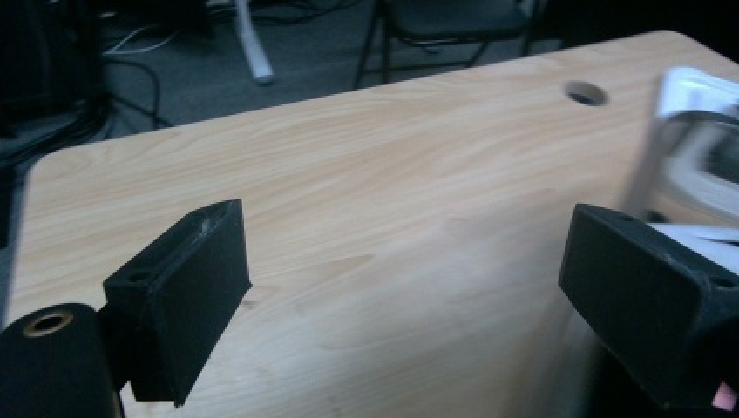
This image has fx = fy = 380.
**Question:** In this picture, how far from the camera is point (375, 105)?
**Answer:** It's about 15.4 inches away.

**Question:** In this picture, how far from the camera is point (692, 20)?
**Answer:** It's about 41.9 inches away.

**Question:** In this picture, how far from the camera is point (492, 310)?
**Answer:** It's about 10.2 inches away.

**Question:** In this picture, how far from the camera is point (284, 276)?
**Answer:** It's about 10.5 inches away.

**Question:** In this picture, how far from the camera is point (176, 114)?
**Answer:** It's about 50.7 inches away.

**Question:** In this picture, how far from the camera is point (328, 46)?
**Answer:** It's about 63.5 inches away.

